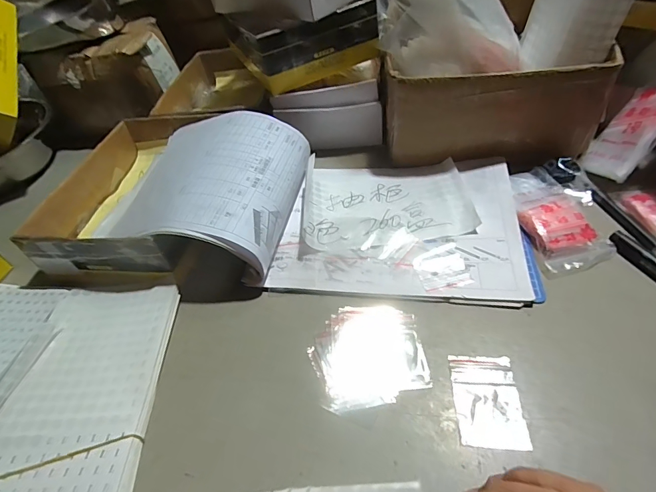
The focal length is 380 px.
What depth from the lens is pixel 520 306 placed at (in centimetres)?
34.8

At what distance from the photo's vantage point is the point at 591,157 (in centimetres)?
46.0

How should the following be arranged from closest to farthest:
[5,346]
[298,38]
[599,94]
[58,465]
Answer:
[58,465] < [5,346] < [599,94] < [298,38]

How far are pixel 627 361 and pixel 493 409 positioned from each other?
122 millimetres

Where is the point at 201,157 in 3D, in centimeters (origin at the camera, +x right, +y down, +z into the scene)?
(-14.7, -10.2, 43.6)

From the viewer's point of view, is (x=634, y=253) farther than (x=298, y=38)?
No

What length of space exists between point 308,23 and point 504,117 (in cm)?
27.2

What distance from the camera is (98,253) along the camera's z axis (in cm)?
39.0

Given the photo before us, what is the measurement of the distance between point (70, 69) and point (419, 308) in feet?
2.10

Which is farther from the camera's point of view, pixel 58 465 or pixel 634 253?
pixel 634 253

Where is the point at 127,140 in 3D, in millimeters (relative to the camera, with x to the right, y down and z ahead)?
(-300, -158, 564)

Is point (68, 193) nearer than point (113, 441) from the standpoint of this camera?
No

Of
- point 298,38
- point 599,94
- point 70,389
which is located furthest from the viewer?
point 298,38

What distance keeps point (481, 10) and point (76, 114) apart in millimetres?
658

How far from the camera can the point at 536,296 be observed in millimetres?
350

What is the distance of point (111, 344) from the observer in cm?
36.3

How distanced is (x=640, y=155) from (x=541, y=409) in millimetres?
309

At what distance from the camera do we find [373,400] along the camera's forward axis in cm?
30.7

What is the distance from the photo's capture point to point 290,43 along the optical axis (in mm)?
489

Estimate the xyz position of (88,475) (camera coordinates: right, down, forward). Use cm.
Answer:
(-17.8, 17.0, 28.0)

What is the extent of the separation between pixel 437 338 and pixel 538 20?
0.45 meters

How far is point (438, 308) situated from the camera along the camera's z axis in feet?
1.16

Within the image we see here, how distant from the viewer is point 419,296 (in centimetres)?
36.6
